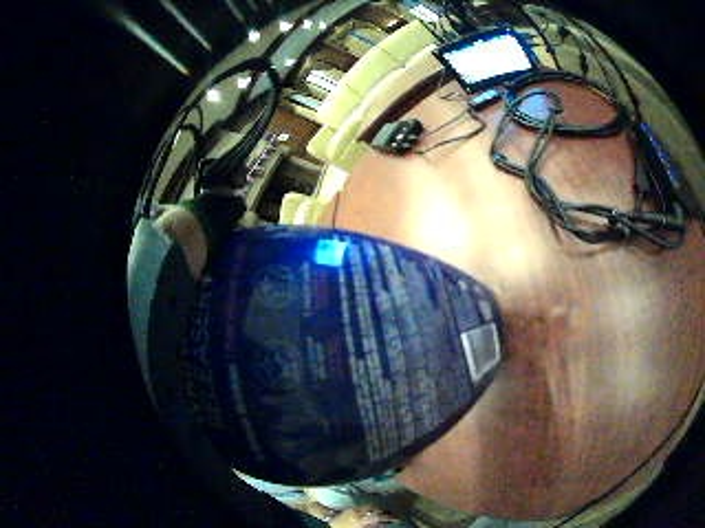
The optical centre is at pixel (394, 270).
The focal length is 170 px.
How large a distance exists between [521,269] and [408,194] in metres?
0.189

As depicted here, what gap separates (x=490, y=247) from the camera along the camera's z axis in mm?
141

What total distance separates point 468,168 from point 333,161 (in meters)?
1.598

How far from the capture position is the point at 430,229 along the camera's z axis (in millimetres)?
200

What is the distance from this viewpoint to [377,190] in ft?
1.039

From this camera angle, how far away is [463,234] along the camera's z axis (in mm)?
165

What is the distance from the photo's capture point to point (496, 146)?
13.7 cm

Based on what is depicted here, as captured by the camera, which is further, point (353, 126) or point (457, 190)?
point (353, 126)

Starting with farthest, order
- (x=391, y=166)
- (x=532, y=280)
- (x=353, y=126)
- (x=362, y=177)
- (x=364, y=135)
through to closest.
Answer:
1. (x=353, y=126)
2. (x=364, y=135)
3. (x=362, y=177)
4. (x=391, y=166)
5. (x=532, y=280)

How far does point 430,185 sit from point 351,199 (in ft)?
0.911

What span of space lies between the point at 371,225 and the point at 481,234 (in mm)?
215

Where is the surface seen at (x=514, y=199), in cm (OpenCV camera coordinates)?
(11.2, -6.6, 12.5)

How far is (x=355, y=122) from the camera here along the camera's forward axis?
1071 mm

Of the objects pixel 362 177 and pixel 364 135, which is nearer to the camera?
pixel 362 177

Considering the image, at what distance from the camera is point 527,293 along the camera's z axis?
0.363 ft

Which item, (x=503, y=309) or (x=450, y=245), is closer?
(x=503, y=309)

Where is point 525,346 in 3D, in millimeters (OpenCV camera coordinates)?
(106, 62, 103)

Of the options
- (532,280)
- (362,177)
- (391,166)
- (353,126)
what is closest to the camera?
(532,280)

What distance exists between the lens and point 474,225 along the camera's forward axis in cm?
15.6

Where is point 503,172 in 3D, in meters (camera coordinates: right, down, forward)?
(0.111, -0.099, 0.134)

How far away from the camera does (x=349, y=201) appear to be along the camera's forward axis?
0.429m

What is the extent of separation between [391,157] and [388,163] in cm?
1.8

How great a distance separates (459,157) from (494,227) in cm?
11.1
